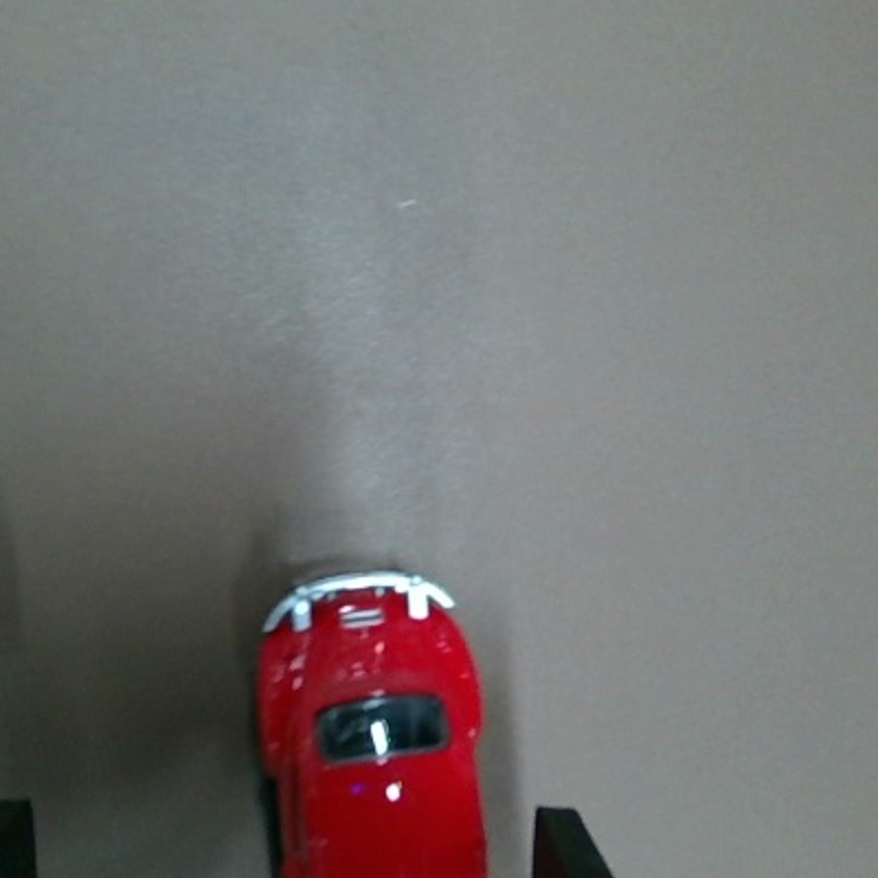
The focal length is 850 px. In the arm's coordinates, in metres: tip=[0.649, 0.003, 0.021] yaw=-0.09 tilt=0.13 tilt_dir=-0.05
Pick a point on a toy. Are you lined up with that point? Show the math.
Toy: at (380, 833)
Going straight down, the gripper lands at: (291, 828)
Offset right in the picture ≈ 0.015 m
Offset up in the picture ≈ 0.005 m
Picture right, in the arm's axes = (cos(yaw), sin(yaw)) = (cos(-0.09), sin(-0.09)) = (0.996, -0.090)
Picture up, in the arm's axes = (-sin(yaw), cos(yaw)) = (0.090, 0.996)
Move = offset right * picture right + offset up * picture up = 0.015 * (0.996, -0.090) + 0.005 * (0.090, 0.996) = (0.015, 0.004) m
Goal = tip + move = (0.649, 0.003) + (0.015, 0.004) = (0.664, 0.007) m
Distance to move = sqrt(0.015^2 + 0.004^2) = 0.016 m
Lined up (within 0.02 m)? 0.016 < 0.02, so yes
